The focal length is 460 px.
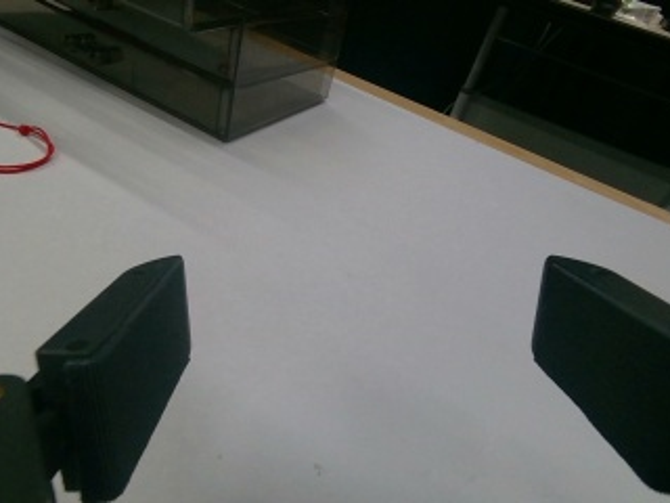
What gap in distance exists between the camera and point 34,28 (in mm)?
320

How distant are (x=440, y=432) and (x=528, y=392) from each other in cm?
4.9

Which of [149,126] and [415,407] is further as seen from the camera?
[149,126]

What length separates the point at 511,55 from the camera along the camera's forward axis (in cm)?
166.6

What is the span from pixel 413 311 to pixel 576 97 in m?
1.753

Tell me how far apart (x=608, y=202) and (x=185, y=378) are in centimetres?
36.1

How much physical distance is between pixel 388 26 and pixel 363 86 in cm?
149.8

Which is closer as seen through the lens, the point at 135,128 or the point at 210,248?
the point at 210,248

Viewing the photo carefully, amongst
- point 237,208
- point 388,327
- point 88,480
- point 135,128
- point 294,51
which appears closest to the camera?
point 88,480

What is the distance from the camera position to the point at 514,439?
0.165 m

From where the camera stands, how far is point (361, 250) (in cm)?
23.2

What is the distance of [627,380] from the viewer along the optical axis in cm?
7.7

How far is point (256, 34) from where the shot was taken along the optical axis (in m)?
0.259

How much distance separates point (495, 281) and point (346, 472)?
0.141 m

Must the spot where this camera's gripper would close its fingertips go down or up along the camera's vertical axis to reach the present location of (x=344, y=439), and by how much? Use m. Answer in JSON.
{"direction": "down", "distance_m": 0.054}

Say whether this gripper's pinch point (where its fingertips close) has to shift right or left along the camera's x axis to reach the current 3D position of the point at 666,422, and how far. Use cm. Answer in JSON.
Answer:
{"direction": "right", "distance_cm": 4.5}

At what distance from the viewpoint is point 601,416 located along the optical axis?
0.083 m

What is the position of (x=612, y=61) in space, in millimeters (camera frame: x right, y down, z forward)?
(940, -643, 1560)

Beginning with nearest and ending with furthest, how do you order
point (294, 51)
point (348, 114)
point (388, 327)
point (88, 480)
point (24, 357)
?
point (88, 480) < point (24, 357) < point (388, 327) < point (294, 51) < point (348, 114)

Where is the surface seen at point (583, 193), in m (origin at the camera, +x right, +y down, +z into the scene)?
(0.201, -0.047, 0.374)

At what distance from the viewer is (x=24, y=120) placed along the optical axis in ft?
0.801

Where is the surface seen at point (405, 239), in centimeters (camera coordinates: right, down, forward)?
(3.8, -0.6, 25.2)

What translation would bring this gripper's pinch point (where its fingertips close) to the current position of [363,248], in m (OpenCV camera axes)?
(0.009, -0.008, 0.122)

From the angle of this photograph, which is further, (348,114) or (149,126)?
(348,114)

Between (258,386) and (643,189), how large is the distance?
6.003 feet

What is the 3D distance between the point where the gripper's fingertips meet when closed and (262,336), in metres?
0.072

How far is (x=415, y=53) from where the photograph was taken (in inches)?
69.28
